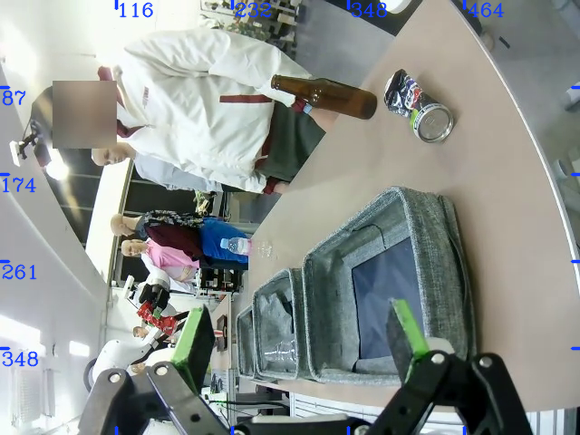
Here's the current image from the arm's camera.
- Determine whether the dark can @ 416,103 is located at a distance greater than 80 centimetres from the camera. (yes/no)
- No
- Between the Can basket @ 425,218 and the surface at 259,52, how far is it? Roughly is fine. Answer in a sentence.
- The Can basket @ 425,218 lies at a distance from the surface at 259,52 of about 57 centimetres.
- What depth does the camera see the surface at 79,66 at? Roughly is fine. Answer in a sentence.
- The surface at 79,66 has a depth from the camera of 343 centimetres.
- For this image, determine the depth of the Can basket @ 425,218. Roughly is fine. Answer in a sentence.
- The z-distance from the camera to the Can basket @ 425,218 is 34 centimetres.
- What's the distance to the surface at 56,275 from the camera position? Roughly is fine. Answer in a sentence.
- The surface at 56,275 lies at roughly 303 centimetres from the camera.
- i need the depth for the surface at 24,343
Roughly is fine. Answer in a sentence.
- The surface at 24,343 lies at roughly 206 centimetres from the camera.
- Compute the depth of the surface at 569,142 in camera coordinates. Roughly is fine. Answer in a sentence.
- The distance from the camera to the surface at 569,142 comes out to 86 centimetres.
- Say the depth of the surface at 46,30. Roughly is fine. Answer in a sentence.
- From the lens, the surface at 46,30 is about 276 centimetres away.
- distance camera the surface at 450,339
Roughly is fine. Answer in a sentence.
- The surface at 450,339 has a depth from the camera of 28 centimetres.
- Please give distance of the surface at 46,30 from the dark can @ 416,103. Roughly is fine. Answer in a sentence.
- The 3D distance between the surface at 46,30 and the dark can @ 416,103 comes to 461 centimetres.
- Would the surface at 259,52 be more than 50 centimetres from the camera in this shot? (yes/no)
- Yes
